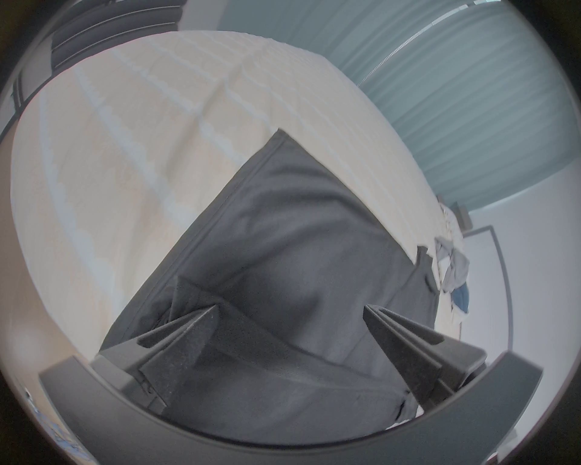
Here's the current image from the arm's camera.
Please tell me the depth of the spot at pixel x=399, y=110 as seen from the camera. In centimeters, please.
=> About 89.9 centimeters
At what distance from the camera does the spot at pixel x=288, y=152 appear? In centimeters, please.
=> About 17.4 centimeters
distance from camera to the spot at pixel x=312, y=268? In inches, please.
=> About 5.8 inches
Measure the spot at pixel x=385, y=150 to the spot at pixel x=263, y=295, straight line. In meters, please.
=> About 0.565 meters
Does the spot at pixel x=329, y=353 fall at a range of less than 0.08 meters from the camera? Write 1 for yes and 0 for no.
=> 0
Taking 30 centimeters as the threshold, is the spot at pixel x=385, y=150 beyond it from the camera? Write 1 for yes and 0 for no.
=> 1
